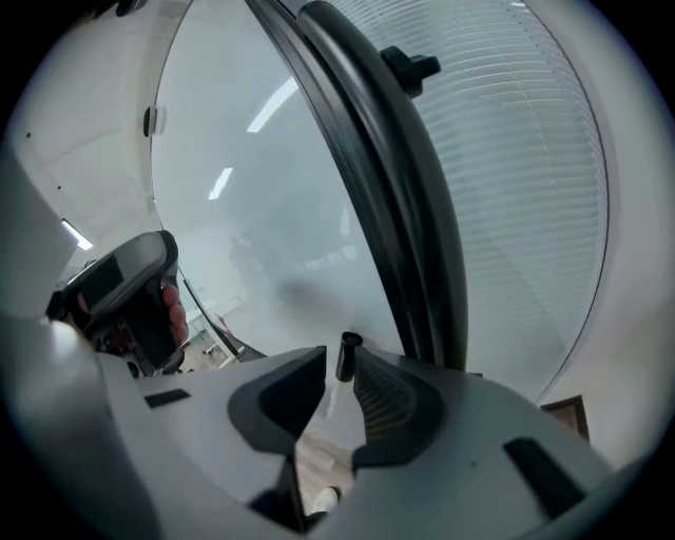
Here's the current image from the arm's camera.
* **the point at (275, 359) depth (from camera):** 80mm
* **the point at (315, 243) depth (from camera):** 111mm
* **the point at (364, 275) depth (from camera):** 100mm
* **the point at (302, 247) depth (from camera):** 119mm
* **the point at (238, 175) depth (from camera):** 120mm
